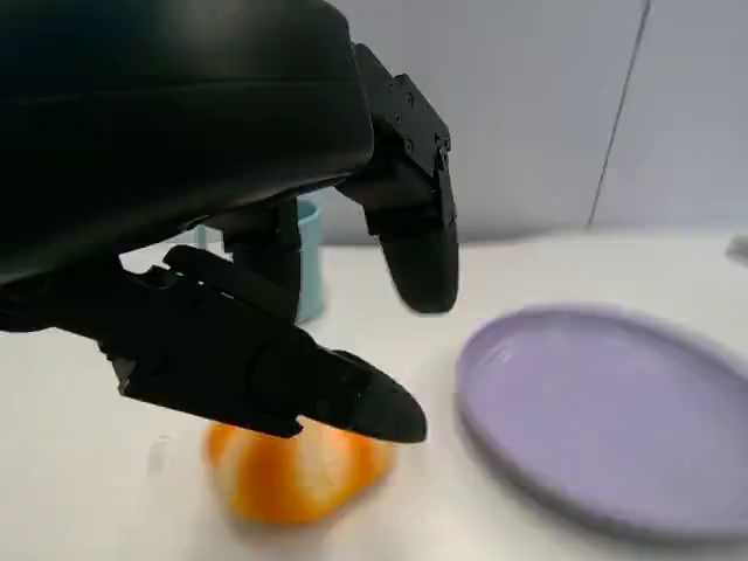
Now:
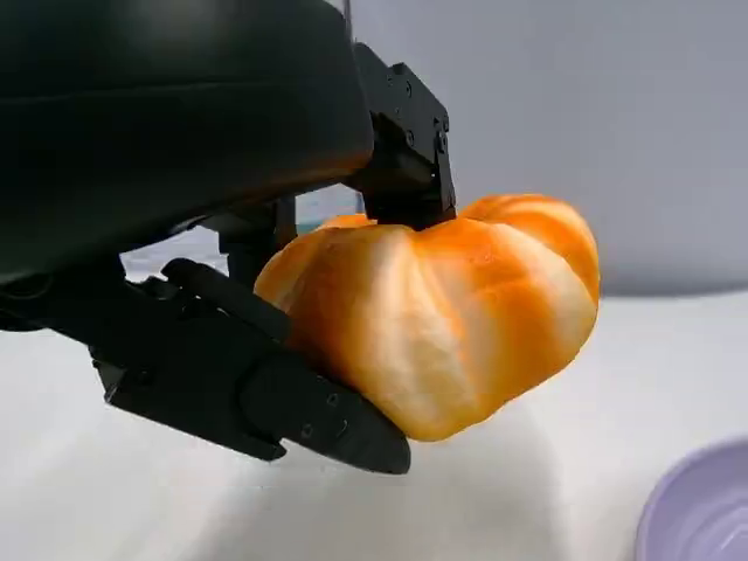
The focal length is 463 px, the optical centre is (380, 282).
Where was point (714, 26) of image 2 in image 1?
[508, 30]
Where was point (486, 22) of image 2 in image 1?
[357, 23]
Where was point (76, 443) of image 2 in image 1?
[92, 364]
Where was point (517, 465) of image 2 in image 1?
[405, 327]
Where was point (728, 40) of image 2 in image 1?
[518, 40]
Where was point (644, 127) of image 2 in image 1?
[472, 99]
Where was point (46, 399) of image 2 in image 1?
[44, 343]
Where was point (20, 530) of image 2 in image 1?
[83, 414]
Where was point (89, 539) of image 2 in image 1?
[138, 409]
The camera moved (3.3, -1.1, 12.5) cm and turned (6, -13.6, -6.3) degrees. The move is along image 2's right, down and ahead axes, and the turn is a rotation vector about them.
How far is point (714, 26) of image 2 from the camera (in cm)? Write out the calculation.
In image 1: (508, 30)
Lens distortion: small
Without the rotation = (508, 30) rotated by (-6, 13.6, 6.3) degrees = (654, 89)
Disparity in y = 89 - 26 = 63 px
Pixels from centre = 89 - 282 = -193 px
Depth = (focal length * move down - pixels from centre * move ahead) / disparity = (463 * (-1.1) - (-193) * 12.5) / 63 = (-509.3 - (-2412.5)) / 63 = 1903.2 / 63 = 30.2 cm
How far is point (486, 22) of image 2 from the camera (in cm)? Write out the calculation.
In image 1: (357, 23)
Lens distortion: small
Without the rotation = (357, 23) rotated by (-6, 13.6, 6.3) degrees = (492, 83)
Disparity in y = 83 - 22 = 61 px
Pixels from centre = 83 - 282 = -199 px
Depth = (focal length * move down - pixels from centre * move ahead) / disparity = (463 * (-1.1) - (-199) * 12.5) / 61 = (-509.3 - (-2487.5)) / 61 = 1978.2 / 61 = 32.4 cm
